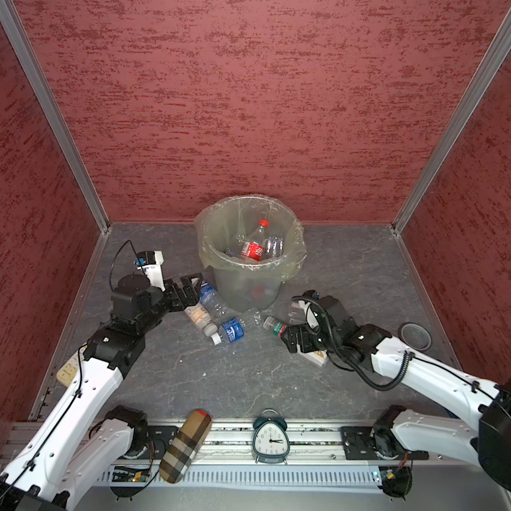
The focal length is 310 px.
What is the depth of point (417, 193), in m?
1.13
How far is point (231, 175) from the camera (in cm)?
108.9
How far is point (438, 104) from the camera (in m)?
0.90
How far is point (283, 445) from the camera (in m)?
0.72
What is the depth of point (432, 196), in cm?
106.6
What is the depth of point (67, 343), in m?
0.96
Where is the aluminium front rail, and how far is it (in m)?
(222, 442), 0.770 m
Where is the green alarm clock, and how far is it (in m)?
(271, 440), 0.728 m
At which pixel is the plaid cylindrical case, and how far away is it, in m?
(180, 452), 0.711 m
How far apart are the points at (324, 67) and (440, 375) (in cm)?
76.0
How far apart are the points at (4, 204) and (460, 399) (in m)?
1.00
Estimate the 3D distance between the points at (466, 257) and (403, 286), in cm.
21.4
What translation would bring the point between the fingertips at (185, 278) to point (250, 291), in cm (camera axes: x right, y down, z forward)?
16.6, 5.5, 18.0
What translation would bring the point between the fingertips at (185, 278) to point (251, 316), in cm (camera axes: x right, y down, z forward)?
17.1, 12.7, 15.6
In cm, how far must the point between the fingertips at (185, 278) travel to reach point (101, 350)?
27.8
